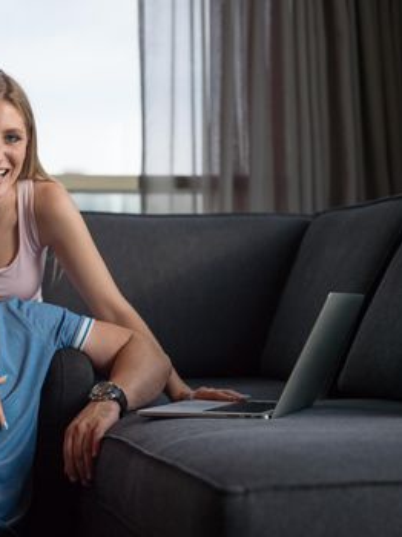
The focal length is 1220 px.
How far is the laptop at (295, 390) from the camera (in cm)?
200.4
